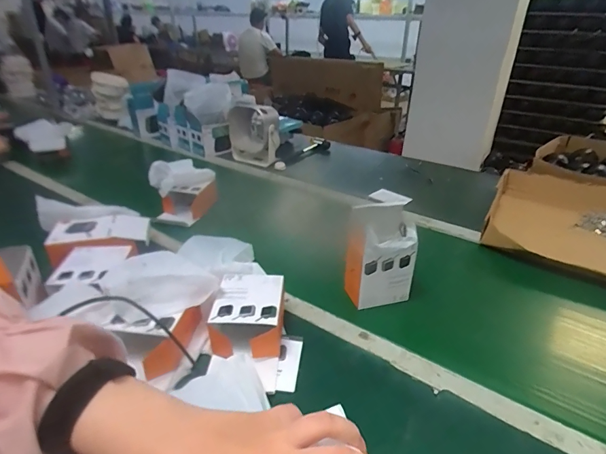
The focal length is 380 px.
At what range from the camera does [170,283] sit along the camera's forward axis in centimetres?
53.0

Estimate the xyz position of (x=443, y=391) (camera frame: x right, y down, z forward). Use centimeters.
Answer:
(18.3, 21.4, 49.2)

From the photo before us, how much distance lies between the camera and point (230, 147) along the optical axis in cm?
123.1

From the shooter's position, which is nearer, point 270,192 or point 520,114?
point 270,192

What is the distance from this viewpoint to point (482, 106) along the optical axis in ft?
6.93

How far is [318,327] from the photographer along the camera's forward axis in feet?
1.92

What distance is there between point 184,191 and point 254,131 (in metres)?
0.43

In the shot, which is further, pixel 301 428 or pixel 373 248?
pixel 373 248

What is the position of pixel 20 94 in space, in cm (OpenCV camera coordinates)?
(-142.8, -67.0, 190.1)

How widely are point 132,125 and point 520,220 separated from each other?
50.98 inches

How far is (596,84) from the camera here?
6.776 ft

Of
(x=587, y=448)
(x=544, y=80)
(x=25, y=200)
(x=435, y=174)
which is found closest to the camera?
(x=587, y=448)

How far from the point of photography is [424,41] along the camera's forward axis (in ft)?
7.33

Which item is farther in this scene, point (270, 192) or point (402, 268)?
point (270, 192)

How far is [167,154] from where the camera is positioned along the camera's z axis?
128.3 cm

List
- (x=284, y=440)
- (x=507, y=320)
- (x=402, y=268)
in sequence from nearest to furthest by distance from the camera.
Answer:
1. (x=284, y=440)
2. (x=402, y=268)
3. (x=507, y=320)

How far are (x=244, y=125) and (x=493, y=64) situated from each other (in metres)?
1.61

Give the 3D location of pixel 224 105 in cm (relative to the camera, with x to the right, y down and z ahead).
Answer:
(-24.1, -37.3, 115.7)

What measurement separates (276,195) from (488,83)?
1.59 metres

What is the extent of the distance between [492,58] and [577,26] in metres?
0.58

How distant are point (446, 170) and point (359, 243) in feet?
2.09

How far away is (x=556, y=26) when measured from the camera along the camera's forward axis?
2.13 metres

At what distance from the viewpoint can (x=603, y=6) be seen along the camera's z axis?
2016mm
